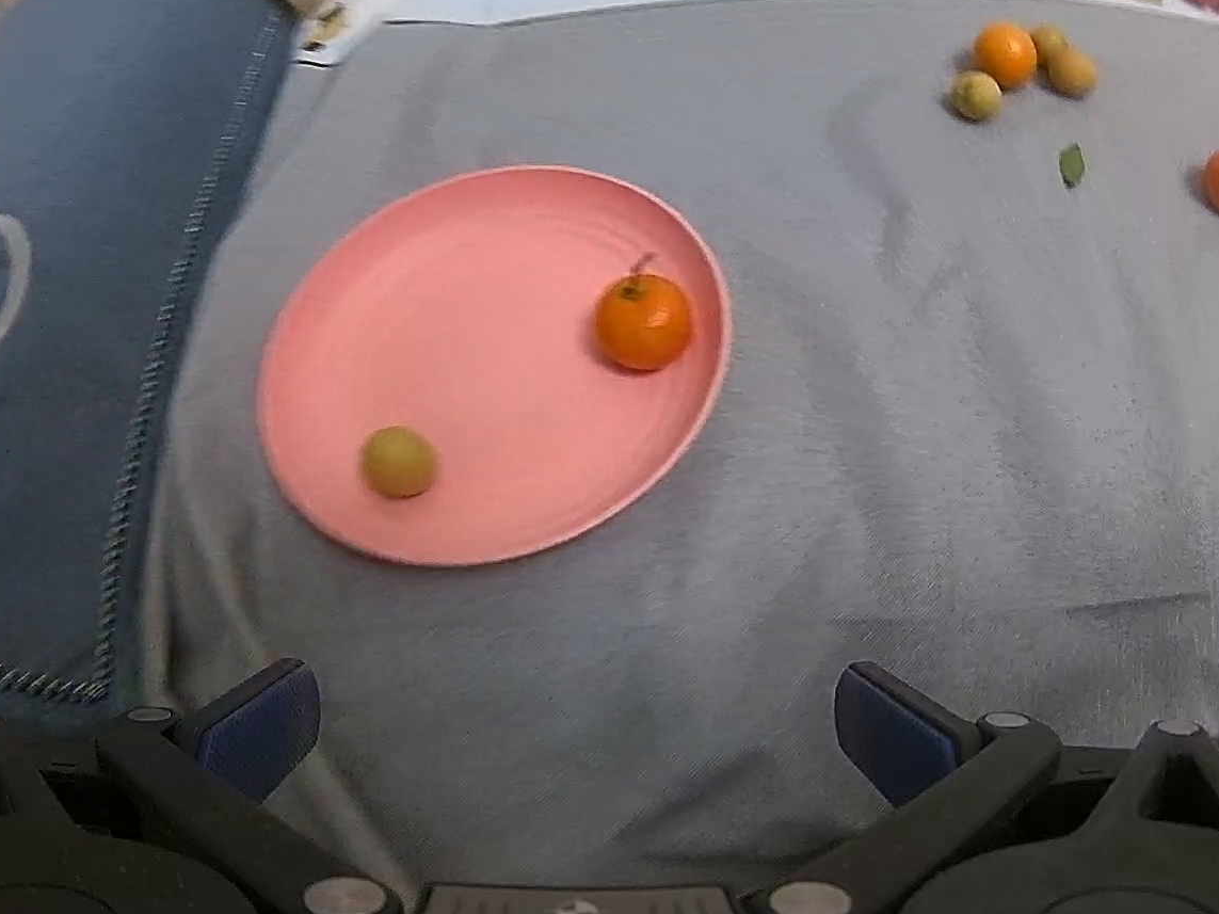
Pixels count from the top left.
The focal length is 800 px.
- Considering the gripper fingers open to 0.5 inches, is the yellow-green fruit located at (399, 462) narrow enough to fit between them? Reply YES or NO.
- NO.
- Taking the blue cushion located at (89, 243) as the fixed target, in which direction, right or left, must the yellow-green fruit located at (399, 462) travel within the frame?
- Left.
- left or right: which way does the blue cushion located at (89, 243) go to reach the pink plate located at (434, 297)?
- Right.
- In the camera view, which way is the yellow-green fruit located at (399, 462) from the green leaf: left or right?
- Left.
- In image coordinates, must the yellow-green fruit located at (399, 462) move up or down to reach the green leaf?
- Up.
- Does the pink plate located at (434, 297) need to move down or up in the image so that it reaches the yellow-green fruit located at (399, 462)?
- Down.
